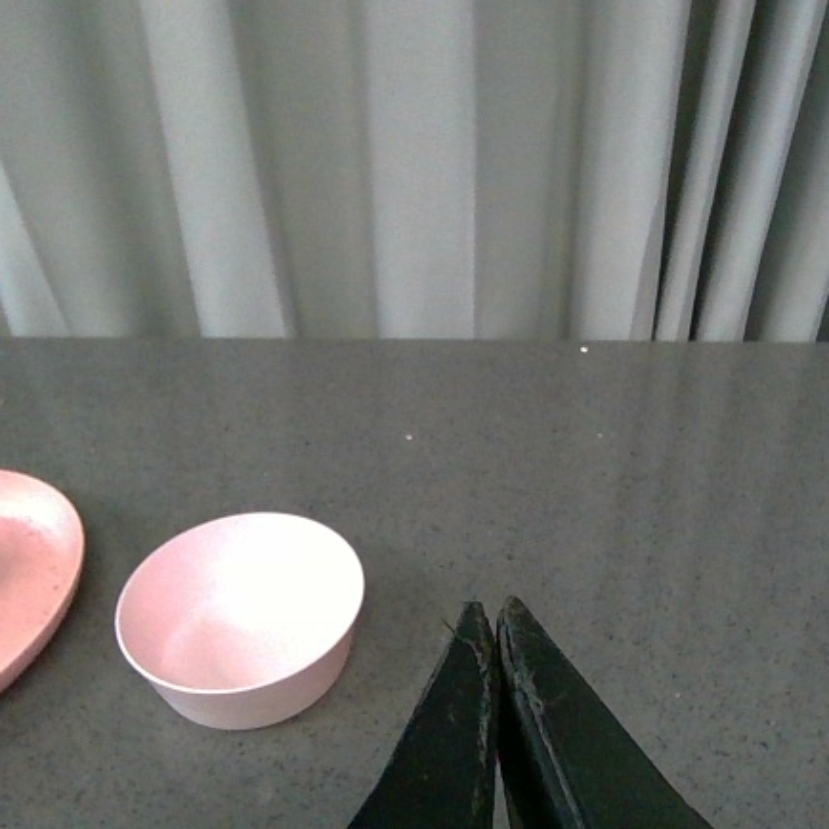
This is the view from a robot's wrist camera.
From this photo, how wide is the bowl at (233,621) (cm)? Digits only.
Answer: 12.1
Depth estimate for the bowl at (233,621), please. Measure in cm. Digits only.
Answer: 41.8
